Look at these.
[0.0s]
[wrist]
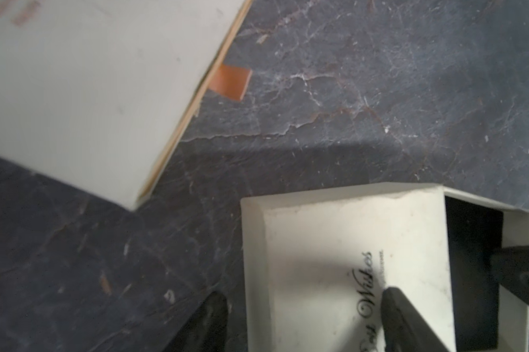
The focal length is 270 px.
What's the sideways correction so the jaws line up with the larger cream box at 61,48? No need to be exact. 6 cm left
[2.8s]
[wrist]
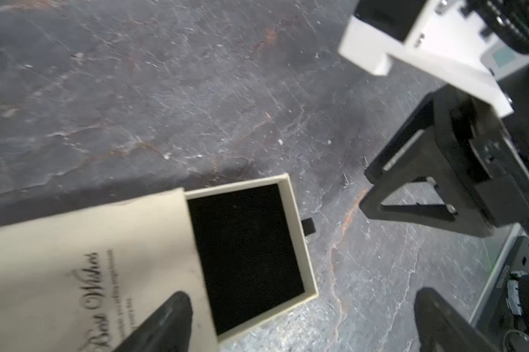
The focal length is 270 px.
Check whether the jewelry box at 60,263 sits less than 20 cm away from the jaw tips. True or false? True
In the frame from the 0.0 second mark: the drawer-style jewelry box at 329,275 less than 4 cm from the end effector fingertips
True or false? True
